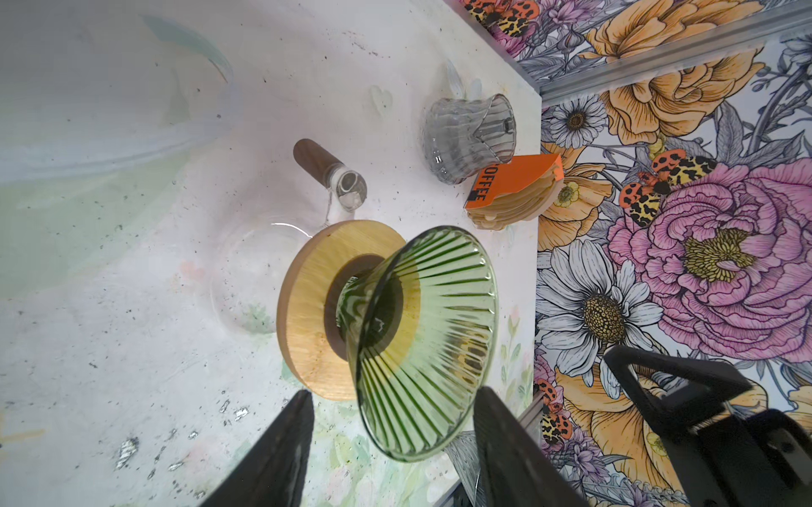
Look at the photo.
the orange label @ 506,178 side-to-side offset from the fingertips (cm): right 18
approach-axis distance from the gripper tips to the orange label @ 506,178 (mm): 383
